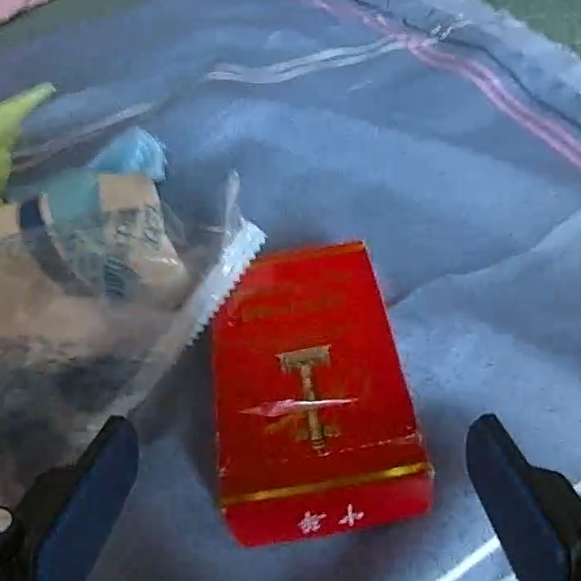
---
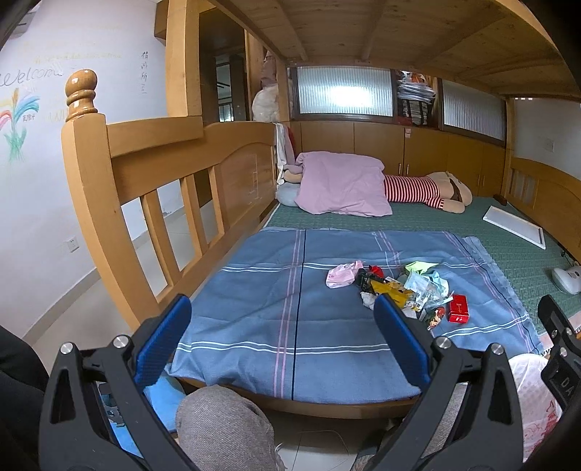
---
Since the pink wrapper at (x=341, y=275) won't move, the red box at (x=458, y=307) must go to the left in the image to meet it.
